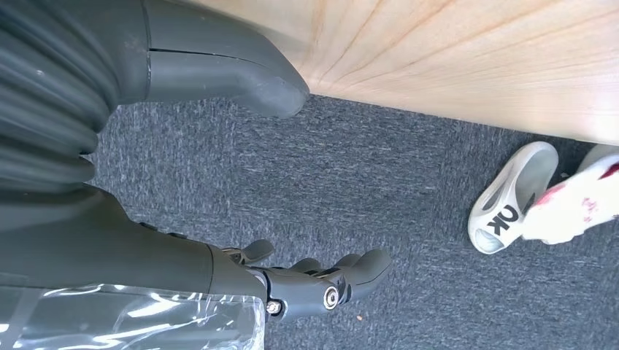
Taking pixel <398, 113> as the closer one, how much farther is pixel <592, 308>? -> 19.1 cm.
